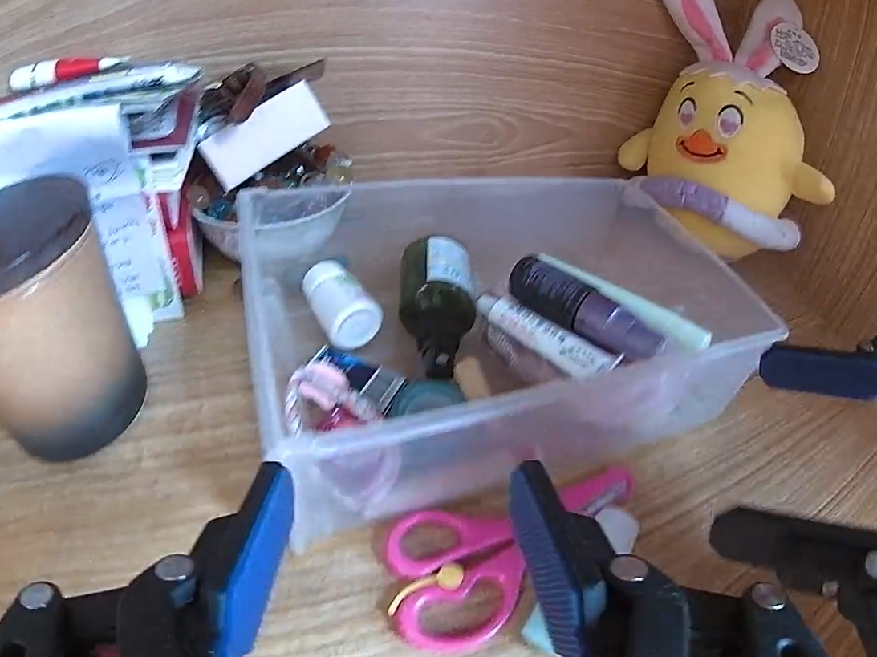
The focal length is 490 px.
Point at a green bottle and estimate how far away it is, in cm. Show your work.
Position in the image: (436, 280)
Opposite edges: (399, 307), (475, 307)
Apparent size = 475 − 399 = 76 px
Real size ≈ 3.9 cm
Depth = focal length × real size / apparent size = 490 × 3.9 / 76 = 25.1 cm
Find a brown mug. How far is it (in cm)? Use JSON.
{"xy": [13, 280], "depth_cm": 13.1}
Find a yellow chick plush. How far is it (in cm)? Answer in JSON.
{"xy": [722, 150], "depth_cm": 31.2}
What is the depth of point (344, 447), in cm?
13.9
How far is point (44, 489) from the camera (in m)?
0.187
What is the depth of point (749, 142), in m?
0.295
